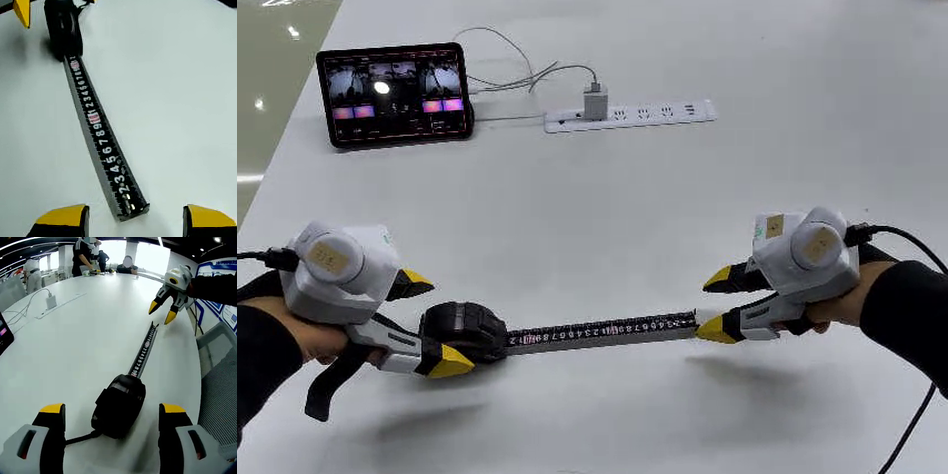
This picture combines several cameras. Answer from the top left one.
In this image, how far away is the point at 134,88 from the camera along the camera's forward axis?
24.6 cm

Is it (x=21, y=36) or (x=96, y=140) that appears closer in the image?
(x=96, y=140)

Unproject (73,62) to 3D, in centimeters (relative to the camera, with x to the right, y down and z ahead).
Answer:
(-6.2, -7.5, 27.5)

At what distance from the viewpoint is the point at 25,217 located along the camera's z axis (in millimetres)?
161

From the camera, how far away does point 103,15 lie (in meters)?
0.378

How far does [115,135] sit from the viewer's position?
0.647 feet

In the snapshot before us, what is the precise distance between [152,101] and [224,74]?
0.111 m

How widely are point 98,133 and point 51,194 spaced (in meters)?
0.072

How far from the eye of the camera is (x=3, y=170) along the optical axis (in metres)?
0.192

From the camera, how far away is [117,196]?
15.7cm

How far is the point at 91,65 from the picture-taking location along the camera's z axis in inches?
11.00

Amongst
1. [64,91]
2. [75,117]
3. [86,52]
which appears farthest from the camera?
[86,52]

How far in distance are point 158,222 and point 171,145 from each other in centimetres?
7.4

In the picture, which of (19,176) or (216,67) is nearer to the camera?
(19,176)

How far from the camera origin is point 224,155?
182 mm

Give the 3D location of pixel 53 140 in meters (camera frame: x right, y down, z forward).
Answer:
(-0.067, 0.023, 0.210)

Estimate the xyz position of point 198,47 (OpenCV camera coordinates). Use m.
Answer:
(0.120, -0.107, 0.291)

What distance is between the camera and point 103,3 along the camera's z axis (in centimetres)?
41.8

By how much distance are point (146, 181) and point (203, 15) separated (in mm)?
349

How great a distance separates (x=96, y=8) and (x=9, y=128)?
1.027 feet

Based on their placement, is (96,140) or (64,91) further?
(64,91)

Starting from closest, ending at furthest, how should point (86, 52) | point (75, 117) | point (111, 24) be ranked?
point (75, 117) → point (86, 52) → point (111, 24)

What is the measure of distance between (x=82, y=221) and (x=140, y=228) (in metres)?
0.080
